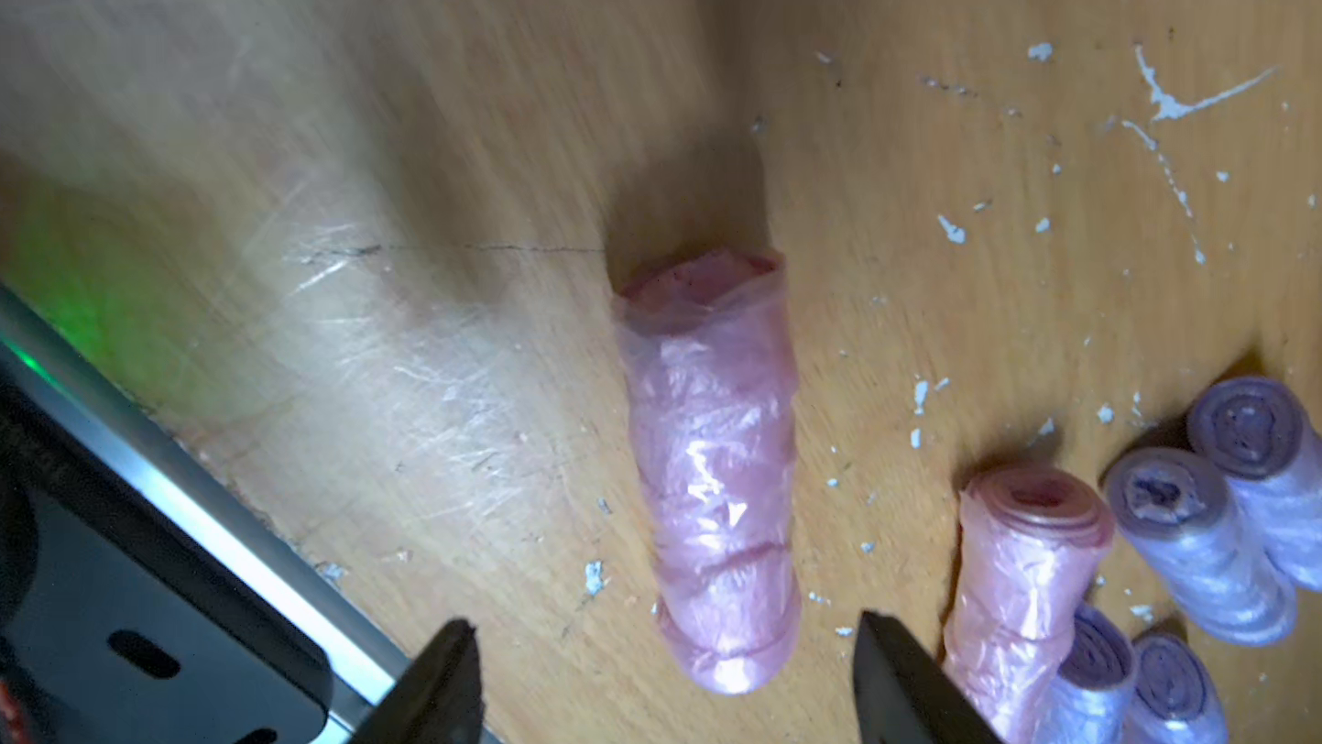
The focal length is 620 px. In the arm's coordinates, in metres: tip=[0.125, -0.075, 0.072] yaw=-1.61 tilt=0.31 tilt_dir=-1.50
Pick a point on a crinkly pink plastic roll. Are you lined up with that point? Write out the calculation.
Crinkly pink plastic roll: pixel (713, 485)
Going straight down, the gripper lands at: (576, 397)
Offset right in the picture ≈ 0.024 m
Offset up in the picture ≈ -0.007 m
Picture right, in the arm's axes = (cos(yaw), sin(yaw)) = (cos(-1.61), sin(-1.61)) = (-0.039, -0.999)
Picture up, in the arm's axes = (-sin(yaw), cos(yaw)) = (0.999, -0.039)
Move = offset right × picture right + offset up × picture up = 0.024 × (-0.039, -0.999) + (-0.007) × (0.999, -0.039) = (-0.008, -0.024) m
Target = tip + move = (0.125, -0.075) + (-0.008, -0.024) = (0.117, -0.099) m
Length of the move = √((-0.008)² + (-0.024)²) = 0.025 m
Lined up (within 0.02 m)? 0.025 ≥ 0.02, so no
